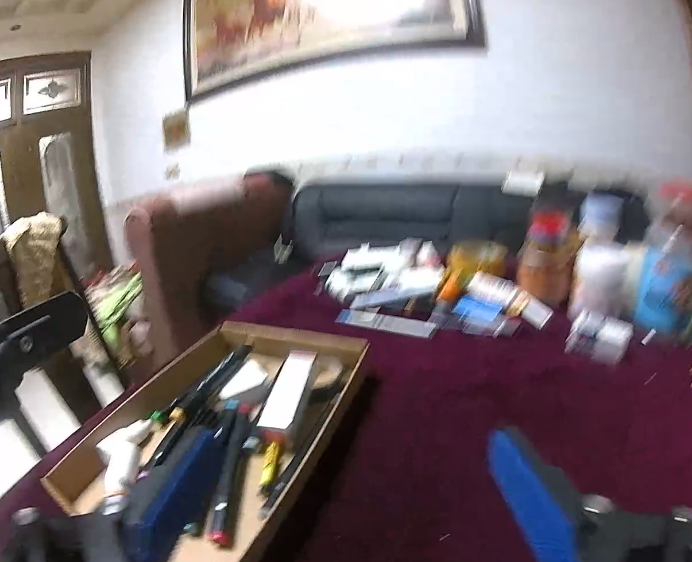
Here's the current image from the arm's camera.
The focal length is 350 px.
viewer distance to point (150, 228) (m) ... 1.18
point (558, 399) distance to camera (m) ... 0.31
range to point (372, 196) (m) ... 1.63
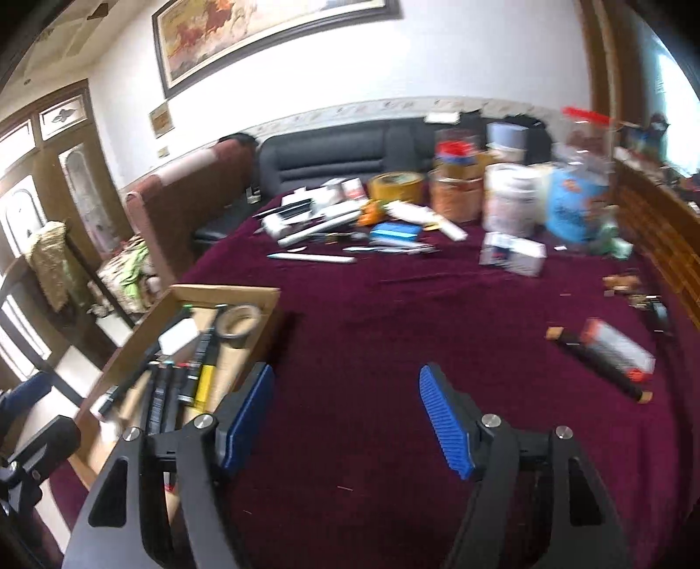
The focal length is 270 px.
viewer distance to point (362, 96) (m) ... 1.28
point (566, 369) distance to camera (m) ... 0.19
range to point (186, 341) (m) ... 0.27
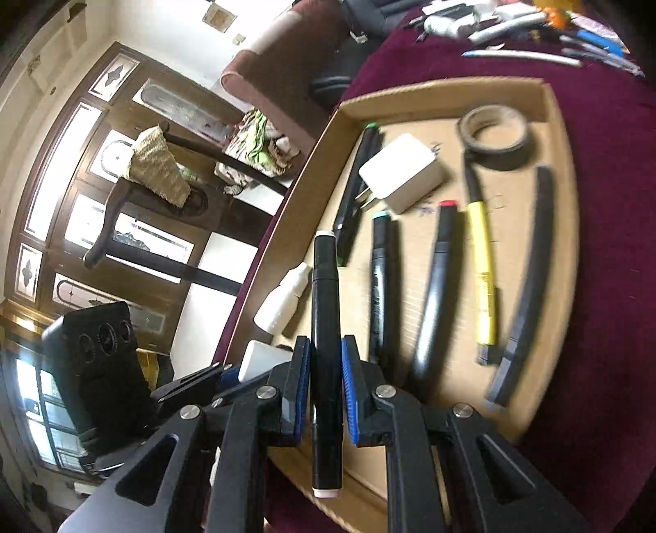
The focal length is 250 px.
viewer distance to point (182, 389) (m) ... 0.15
point (134, 202) distance to camera (m) ... 0.43
range to point (357, 393) (m) ... 0.08
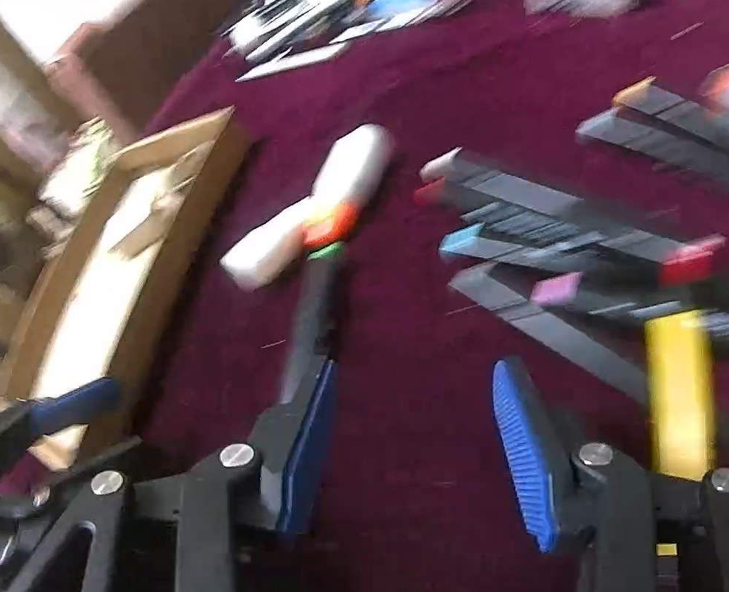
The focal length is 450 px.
viewer distance to point (209, 341) (m) ... 0.27
point (570, 203) distance to camera (m) ... 0.18
range to point (462, 100) (m) ... 0.27
